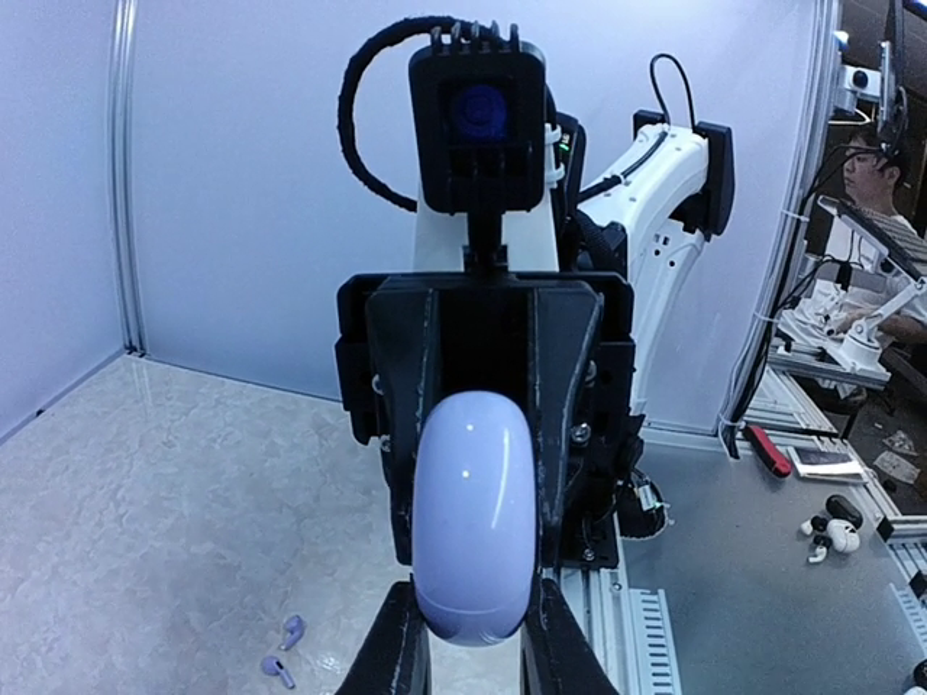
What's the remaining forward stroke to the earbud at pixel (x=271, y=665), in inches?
About 5.0 inches

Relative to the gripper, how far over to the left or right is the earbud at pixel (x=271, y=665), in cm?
15.5 centimetres left

